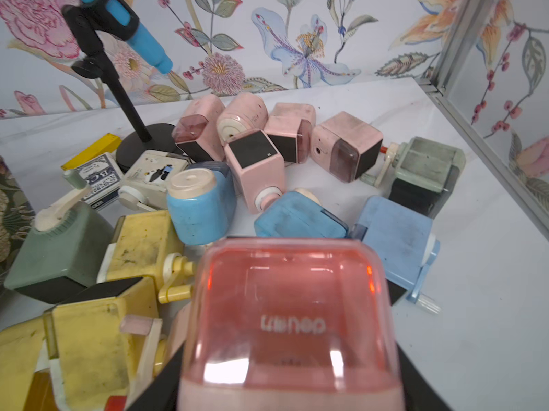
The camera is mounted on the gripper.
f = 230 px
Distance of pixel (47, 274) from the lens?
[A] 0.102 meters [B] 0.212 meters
[B] 0.212 meters
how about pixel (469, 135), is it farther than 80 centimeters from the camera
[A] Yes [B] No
[B] No
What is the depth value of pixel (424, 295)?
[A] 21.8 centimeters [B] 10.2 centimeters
[A] 21.8 centimeters
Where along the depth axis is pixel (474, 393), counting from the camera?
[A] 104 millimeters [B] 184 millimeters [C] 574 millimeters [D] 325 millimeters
[B] 184 millimeters
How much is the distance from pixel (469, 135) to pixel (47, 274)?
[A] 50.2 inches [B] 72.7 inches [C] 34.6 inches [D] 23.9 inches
[D] 23.9 inches
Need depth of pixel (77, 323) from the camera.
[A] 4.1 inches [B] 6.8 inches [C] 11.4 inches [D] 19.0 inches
[B] 6.8 inches
